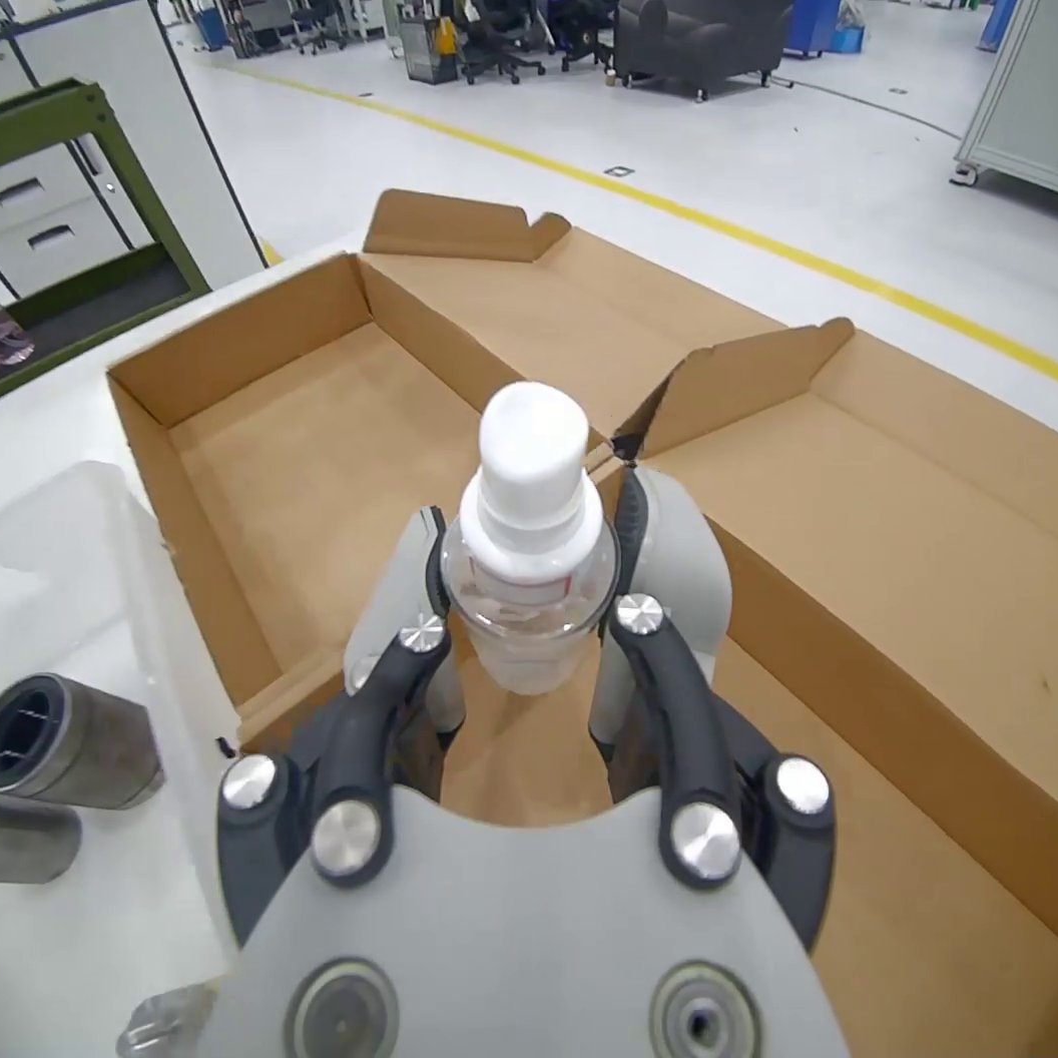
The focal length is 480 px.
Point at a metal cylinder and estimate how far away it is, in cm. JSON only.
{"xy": [58, 739], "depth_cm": 18.8}
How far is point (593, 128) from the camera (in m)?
2.701
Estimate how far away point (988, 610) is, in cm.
21.5
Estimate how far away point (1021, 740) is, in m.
0.163
